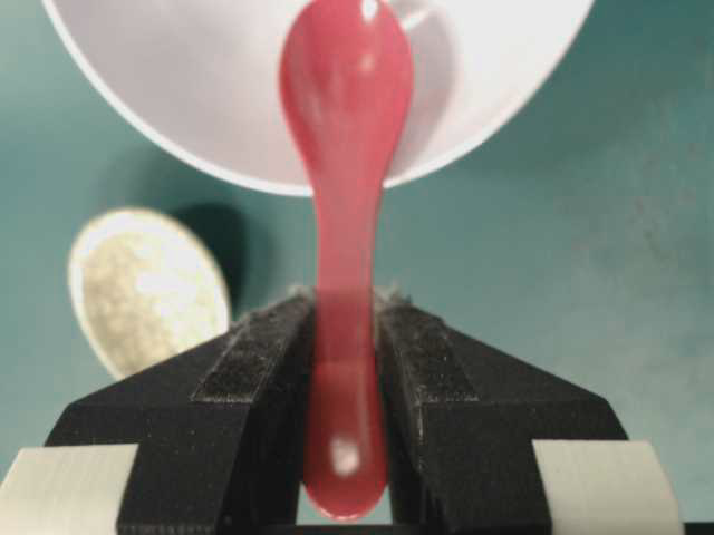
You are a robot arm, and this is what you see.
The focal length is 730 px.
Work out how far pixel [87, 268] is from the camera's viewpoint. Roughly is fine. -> The depth is 0.28 meters.
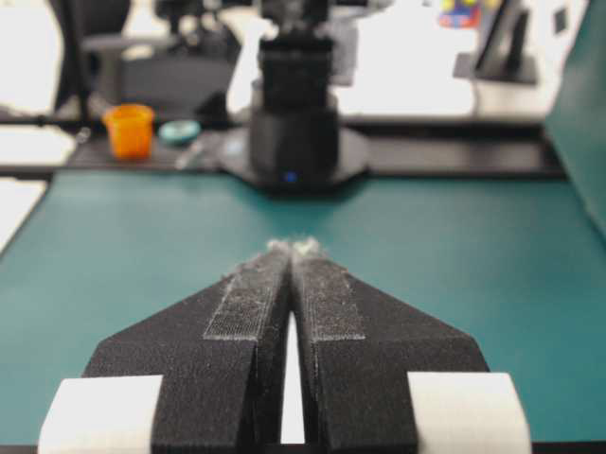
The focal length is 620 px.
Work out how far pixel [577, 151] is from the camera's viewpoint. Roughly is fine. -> The depth is 0.79 meters.
